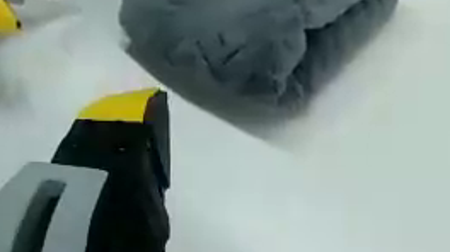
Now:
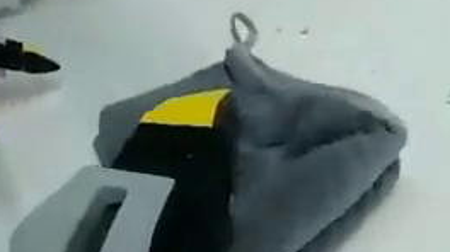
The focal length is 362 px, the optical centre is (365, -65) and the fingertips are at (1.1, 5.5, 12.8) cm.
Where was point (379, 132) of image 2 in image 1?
out of view
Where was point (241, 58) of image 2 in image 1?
out of view
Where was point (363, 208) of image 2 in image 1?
[371, 22]
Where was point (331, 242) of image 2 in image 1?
[347, 50]
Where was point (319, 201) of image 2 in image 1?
out of view
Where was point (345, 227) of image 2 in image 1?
[357, 36]
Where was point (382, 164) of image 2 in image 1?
out of view
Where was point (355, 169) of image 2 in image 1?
out of view
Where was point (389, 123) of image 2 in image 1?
out of view
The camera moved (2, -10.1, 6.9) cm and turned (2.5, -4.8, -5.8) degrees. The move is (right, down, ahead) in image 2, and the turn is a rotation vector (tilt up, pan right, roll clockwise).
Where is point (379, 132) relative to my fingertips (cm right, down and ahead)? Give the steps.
Match in image 1: out of view, so can't triangulate
Depth by eye ≈ 19.5 cm
Right of the camera ≈ 0.8 cm
Down from the camera ≈ 11.9 cm
Offset = (right, down, depth) - fingertips = (0.8, 11.9, 19.5) - (1.1, 5.5, 12.8) = (-0.3, 6.4, 6.7) cm
If I closed now, would that point be between the fingertips? no
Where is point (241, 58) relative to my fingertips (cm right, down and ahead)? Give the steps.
Match in image 1: out of view, so can't triangulate
Depth by eye ≈ 26.6 cm
Right of the camera ≈ -10.0 cm
Down from the camera ≈ 9.9 cm
Offset = (right, down, depth) - fingertips = (-10.0, 9.9, 26.6) - (1.1, 5.5, 12.8) = (-11.1, 4.4, 13.8) cm
If I closed now, would that point be between the fingertips? no
